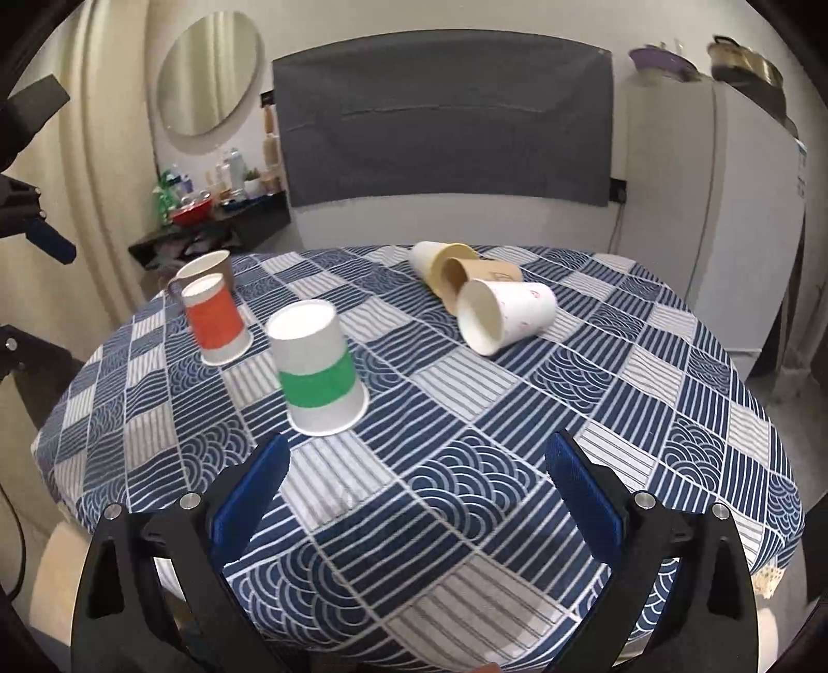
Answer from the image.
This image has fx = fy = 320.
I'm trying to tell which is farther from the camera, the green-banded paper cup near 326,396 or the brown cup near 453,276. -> brown cup
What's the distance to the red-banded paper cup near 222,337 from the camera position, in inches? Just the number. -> 12.4
